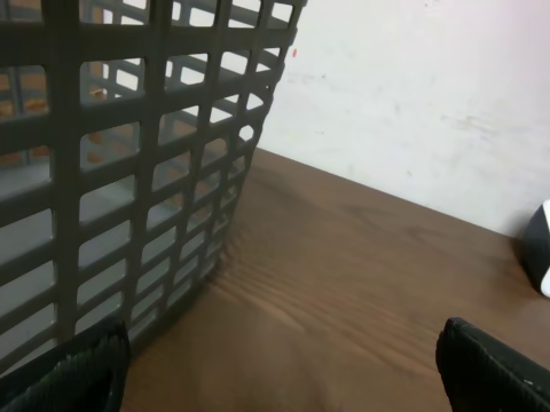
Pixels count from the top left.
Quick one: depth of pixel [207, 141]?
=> 185 mm
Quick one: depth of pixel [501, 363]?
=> 68 mm
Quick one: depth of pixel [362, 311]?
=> 353 mm
